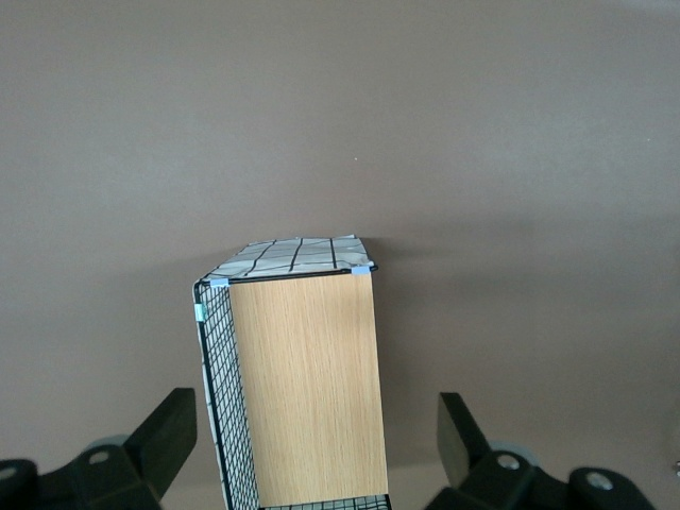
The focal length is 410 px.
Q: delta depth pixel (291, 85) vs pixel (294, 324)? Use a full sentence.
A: How much farther pixel (291, 85) is than pixel (294, 324) from the camera: 140 millimetres.
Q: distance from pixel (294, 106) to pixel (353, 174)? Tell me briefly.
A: The Euclidean distance from pixel (294, 106) to pixel (353, 174) measures 114 millimetres.
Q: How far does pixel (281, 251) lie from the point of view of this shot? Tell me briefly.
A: The depth of pixel (281, 251) is 509 millimetres.
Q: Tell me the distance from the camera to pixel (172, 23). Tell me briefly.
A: The image puts pixel (172, 23) at a depth of 509 millimetres.
